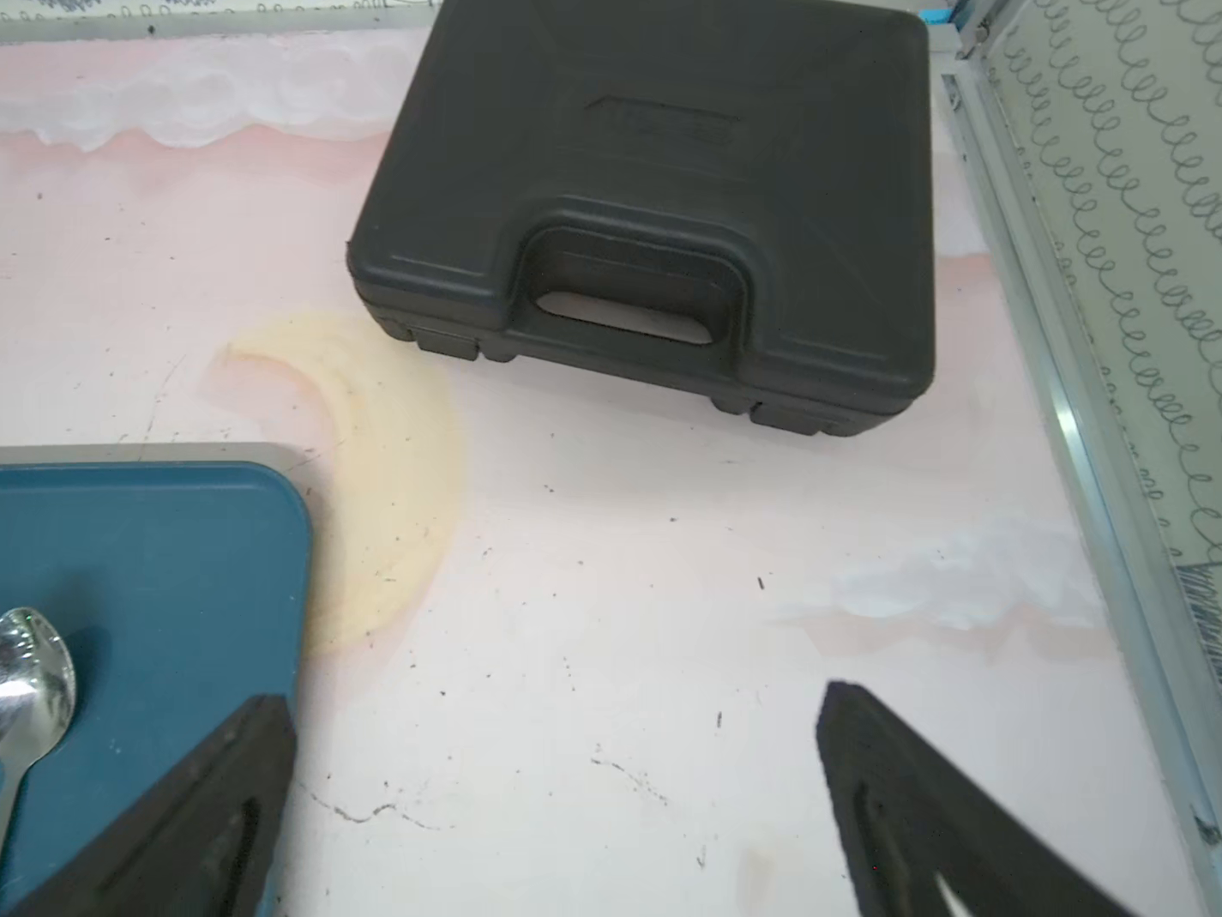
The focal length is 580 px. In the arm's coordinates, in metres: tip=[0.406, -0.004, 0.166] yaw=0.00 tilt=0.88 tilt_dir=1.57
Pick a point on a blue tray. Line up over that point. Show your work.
Blue tray: pixel (159, 558)
Going straight down, the gripper lands at: (550, 690)
Error right in the image ≈ -0.170 m
Error up in the image ≈ 0.047 m
Image right, in the arm's axes = (cos(yaw), sin(yaw)) = (cos(0.00), sin(0.00)) = (1.000, 0.000)
Image up, in the arm's axes = (-sin(yaw), cos(yaw)) = (0.000, 1.000)
Move = error right × image right + error up × image up = -0.170 × (1.000, 0.000) + 0.047 × (0.000, 1.000) = (-0.170, 0.047) m
New position = tip + move = (0.406, -0.004) + (-0.170, 0.047) = (0.236, 0.043) m
Distance to move = √((-0.170)² + 0.047²) = 0.176 m
Already lined up (within 0.02 m)? 0.176 ≥ 0.02, so no
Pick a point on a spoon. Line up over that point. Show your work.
Spoon: pixel (21, 668)
Going straight down, the gripper lands at: (550, 690)
Error right in the image ≈ -0.202 m
Error up in the image ≈ 0.006 m
Image right, in the arm's axes = (cos(yaw), sin(yaw)) = (cos(0.00), sin(0.00)) = (1.000, 0.000)
Image up, in the arm's axes = (-sin(yaw), cos(yaw)) = (0.000, 1.000)
Move = error right × image right + error up × image up = -0.202 × (1.000, 0.000) + 0.006 × (0.000, 1.000) = (-0.202, 0.006) m
New position = tip + move = (0.406, -0.004) + (-0.202, 0.006) = (0.204, 0.002) m
Distance to move = √((-0.202)² + 0.006²) = 0.202 m
Already lined up (within 0.02 m)? 0.202 ≥ 0.02, so no
